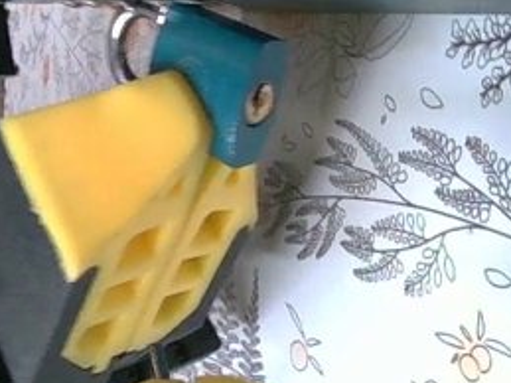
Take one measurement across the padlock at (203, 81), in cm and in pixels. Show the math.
Real span ≈ 2.6 cm
Endpoints: (150, 62), (278, 109)
Span in the image = √((278 − 150)² + (109 − 62)²) = 136 px
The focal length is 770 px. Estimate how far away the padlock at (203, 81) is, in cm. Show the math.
Depth = focal length × real span ÷ span in the image = 770 × 2.6 ÷ 136 = 14.7 cm
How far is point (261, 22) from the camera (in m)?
0.22
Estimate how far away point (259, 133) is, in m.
0.14
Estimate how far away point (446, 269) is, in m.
0.15
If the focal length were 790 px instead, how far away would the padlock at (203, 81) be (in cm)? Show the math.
Depth = focal length × real span ÷ span in the image = 790 × 2.6 ÷ 136 = 15.1 cm
